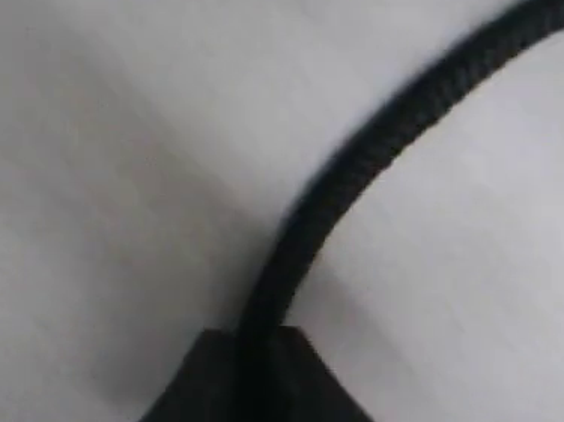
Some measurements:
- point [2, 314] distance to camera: 12 centimetres
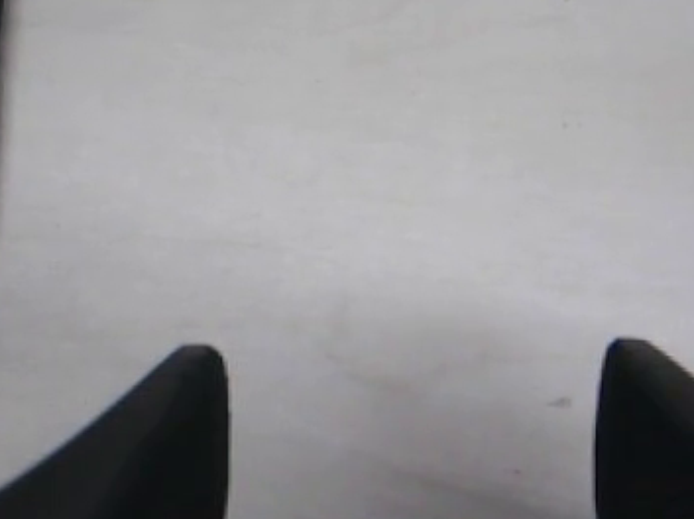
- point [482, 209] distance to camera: 21 centimetres
